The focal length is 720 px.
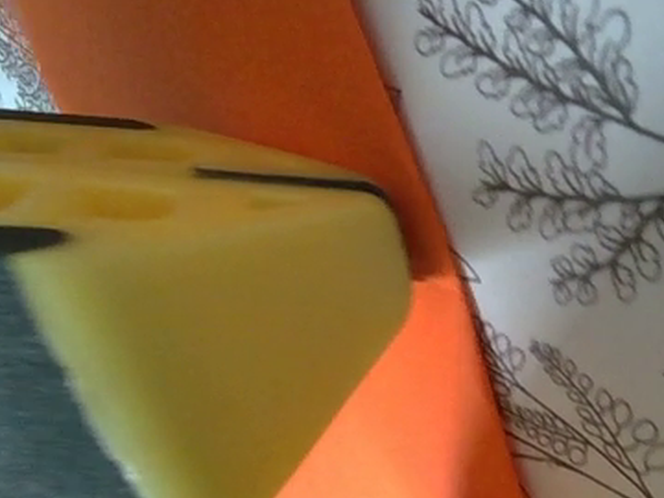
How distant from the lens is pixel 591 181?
0.064 m

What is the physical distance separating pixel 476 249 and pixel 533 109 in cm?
1.9

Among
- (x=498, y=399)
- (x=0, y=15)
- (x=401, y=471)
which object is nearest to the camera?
(x=498, y=399)

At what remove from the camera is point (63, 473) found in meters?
0.062

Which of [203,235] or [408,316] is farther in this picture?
[408,316]

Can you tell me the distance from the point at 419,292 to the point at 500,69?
0.031m

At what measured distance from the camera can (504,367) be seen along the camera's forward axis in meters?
0.083

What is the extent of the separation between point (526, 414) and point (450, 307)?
0.016 m

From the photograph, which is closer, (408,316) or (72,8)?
(408,316)

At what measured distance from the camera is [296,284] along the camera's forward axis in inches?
2.79

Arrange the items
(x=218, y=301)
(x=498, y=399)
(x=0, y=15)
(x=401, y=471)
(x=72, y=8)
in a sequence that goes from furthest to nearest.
(x=0, y=15) → (x=72, y=8) → (x=401, y=471) → (x=498, y=399) → (x=218, y=301)

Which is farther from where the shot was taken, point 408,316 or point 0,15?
point 0,15

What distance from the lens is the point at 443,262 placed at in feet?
0.274

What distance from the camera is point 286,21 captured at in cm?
8.7

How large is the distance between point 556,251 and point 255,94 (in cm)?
4.7

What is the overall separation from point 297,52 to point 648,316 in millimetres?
50

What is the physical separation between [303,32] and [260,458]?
48 mm

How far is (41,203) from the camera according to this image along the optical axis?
72 mm

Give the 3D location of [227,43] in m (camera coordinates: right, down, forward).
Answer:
(-0.013, -0.027, 0.099)

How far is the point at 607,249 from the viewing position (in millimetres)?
65

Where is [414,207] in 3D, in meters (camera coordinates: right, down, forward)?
(0.010, -0.005, 0.084)

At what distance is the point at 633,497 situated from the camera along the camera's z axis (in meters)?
0.074

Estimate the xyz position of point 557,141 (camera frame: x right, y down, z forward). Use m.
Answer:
(0.021, -0.010, 0.065)
